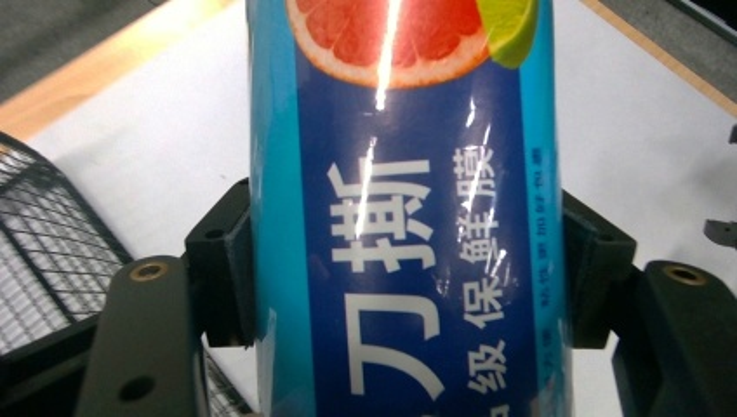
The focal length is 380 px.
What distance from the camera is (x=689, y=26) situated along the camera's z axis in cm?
113.1

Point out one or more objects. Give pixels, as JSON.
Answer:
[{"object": "tube", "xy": [409, 216]}]

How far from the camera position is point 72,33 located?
1.168 m

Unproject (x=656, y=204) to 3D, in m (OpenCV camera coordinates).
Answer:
(0.232, -0.004, 0.302)

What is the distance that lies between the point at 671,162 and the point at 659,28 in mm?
1135

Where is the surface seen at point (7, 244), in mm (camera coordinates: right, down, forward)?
(-252, 25, 262)

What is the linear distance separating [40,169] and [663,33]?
1.487m

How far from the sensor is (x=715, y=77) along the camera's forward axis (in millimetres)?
1085

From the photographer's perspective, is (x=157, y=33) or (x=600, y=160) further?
(x=157, y=33)

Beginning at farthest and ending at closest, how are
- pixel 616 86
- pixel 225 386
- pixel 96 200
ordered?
pixel 616 86, pixel 96 200, pixel 225 386

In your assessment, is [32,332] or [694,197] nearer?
[32,332]

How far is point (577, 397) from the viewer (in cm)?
25.9

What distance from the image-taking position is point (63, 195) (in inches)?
10.91

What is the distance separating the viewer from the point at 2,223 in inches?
10.53

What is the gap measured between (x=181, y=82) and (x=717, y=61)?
1452 mm

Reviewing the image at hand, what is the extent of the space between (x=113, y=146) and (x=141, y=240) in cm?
8.3

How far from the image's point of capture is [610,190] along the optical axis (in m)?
0.303

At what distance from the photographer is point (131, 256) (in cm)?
27.0
